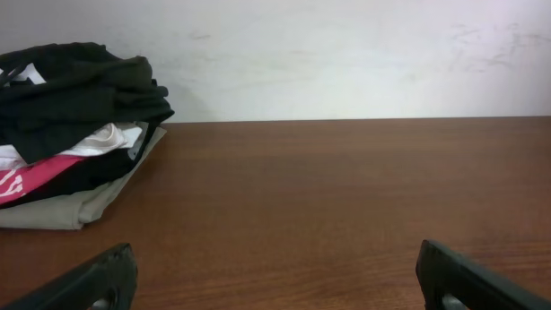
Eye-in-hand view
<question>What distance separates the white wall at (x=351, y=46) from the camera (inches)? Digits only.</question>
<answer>23.3</answer>
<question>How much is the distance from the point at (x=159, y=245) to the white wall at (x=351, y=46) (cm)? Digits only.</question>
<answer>50.8</answer>
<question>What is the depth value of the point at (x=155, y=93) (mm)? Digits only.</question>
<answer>441</answer>
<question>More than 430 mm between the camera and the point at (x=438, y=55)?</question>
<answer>yes</answer>
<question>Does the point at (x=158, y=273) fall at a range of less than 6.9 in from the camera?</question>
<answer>no</answer>
